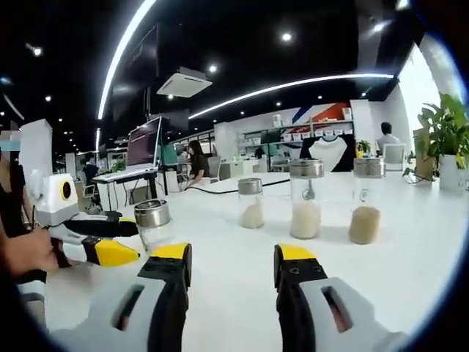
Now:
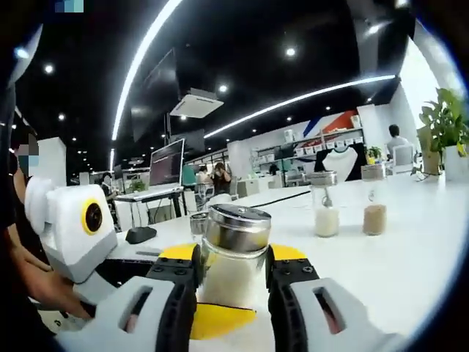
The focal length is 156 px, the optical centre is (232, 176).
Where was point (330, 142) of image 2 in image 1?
[319, 131]
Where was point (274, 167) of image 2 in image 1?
[260, 151]
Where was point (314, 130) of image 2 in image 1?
[303, 117]
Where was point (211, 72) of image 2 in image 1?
[202, 52]
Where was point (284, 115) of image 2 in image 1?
[274, 100]
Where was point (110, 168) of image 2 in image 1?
[96, 148]
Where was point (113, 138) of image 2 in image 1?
[98, 118]
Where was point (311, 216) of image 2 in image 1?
[290, 211]
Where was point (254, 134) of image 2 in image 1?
[242, 117]
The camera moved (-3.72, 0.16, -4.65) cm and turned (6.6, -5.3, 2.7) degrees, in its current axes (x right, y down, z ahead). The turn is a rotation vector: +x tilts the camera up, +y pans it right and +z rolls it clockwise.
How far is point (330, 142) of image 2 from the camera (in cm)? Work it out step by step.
In image 1: (319, 131)
Lens distortion: too large to triangulate
Depth ≈ 412.6 cm
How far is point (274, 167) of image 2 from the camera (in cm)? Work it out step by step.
In image 1: (260, 151)
Lens distortion: small
Without the rotation = (260, 151) rotated by (-6.6, 5.3, -2.7) degrees = (274, 167)
Shift in x = 274 − 274 = 0 px, too small to triangulate
Depth ≈ 552.5 cm
